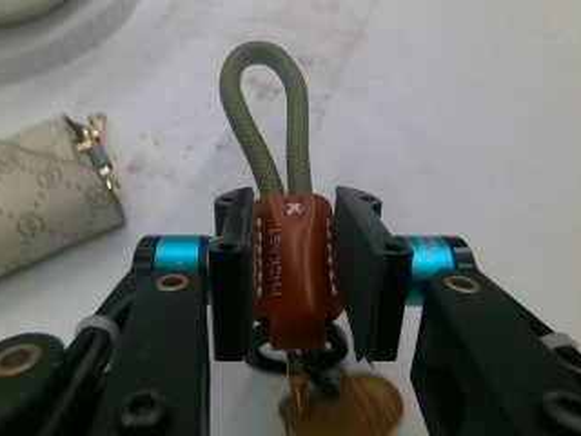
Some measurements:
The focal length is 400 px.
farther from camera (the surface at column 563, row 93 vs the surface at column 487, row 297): The surface at column 563, row 93
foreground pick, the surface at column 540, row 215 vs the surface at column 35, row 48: The surface at column 540, row 215
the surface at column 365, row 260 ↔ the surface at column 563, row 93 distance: 7.0 inches
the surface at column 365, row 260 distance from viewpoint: 3.4 inches
